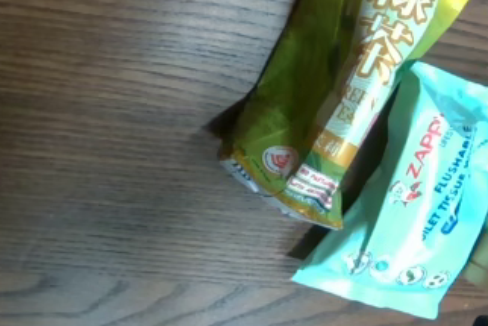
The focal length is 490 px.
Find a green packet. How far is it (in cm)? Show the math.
Pixel: (385, 263)
Edge pixels: (372, 303), (487, 86)
Apparent size = √((487 - 372)² + (303 - 86)²) = 246 px
Physical size ≈ 11.8 cm
Distance = focal length · physical size / apparent size = 490 · 11.8 / 246 = 23.5 cm
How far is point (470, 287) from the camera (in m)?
0.27
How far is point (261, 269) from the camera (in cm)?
25.7
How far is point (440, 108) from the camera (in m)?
0.21
